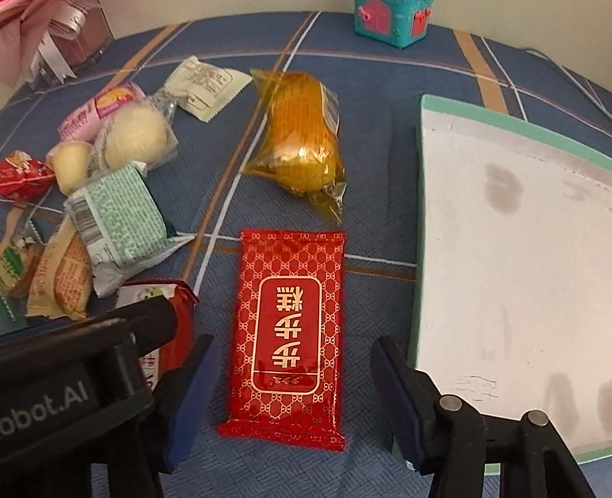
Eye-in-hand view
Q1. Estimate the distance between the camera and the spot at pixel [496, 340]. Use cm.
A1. 14.8

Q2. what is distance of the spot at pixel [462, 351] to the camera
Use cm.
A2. 14.8

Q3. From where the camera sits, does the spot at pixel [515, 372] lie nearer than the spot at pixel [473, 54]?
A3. Yes

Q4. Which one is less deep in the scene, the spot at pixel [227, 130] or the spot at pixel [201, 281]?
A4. spot at pixel [201, 281]

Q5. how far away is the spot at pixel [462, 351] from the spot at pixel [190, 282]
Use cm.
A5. 15.9

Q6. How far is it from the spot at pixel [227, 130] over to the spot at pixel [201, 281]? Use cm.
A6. 13.1

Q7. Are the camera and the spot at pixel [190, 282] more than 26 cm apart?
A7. No

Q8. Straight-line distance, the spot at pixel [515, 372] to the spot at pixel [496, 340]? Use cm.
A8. 2.3

